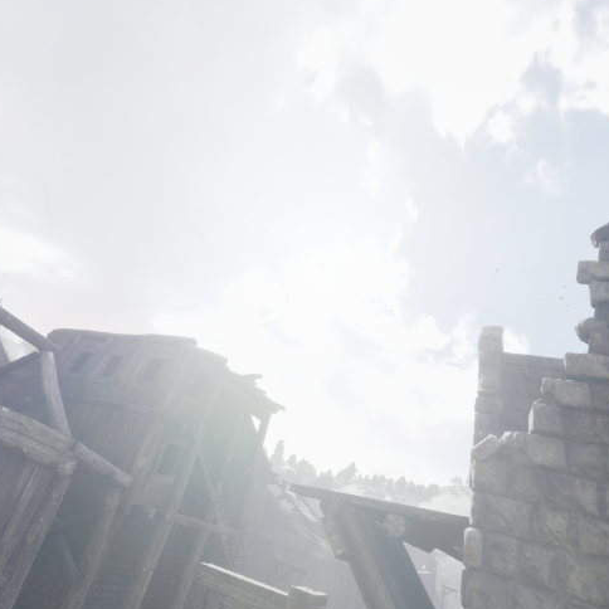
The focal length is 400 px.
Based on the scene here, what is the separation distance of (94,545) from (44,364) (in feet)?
20.0

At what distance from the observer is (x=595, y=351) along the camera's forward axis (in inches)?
220

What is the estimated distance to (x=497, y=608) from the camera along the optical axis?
466 cm

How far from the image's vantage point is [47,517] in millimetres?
11112

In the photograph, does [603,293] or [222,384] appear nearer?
[603,293]

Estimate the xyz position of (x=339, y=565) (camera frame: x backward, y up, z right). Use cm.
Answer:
(-2828, -1725, 240)

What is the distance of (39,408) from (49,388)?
0.63 metres

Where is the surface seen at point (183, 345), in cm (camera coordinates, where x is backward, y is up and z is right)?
(-1620, -152, -471)

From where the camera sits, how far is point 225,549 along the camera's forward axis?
18075mm

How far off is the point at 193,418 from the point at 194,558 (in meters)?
5.15

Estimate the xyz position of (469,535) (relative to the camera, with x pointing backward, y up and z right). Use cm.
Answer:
(-501, -277, 201)

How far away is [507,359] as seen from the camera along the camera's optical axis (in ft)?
37.2

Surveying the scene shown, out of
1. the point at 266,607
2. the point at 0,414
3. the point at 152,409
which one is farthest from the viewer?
the point at 152,409

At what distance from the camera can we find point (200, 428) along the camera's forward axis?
16547mm

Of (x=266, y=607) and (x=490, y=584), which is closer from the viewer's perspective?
(x=266, y=607)

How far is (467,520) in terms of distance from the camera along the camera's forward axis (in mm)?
5485

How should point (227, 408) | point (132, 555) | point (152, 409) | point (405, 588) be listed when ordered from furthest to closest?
1. point (227, 408)
2. point (132, 555)
3. point (152, 409)
4. point (405, 588)

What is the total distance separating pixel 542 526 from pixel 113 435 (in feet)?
46.4

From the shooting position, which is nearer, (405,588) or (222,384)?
(405,588)

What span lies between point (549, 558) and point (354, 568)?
243 centimetres

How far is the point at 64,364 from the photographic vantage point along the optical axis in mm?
18754

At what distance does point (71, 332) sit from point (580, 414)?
2063 centimetres

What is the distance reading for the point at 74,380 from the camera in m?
17.8
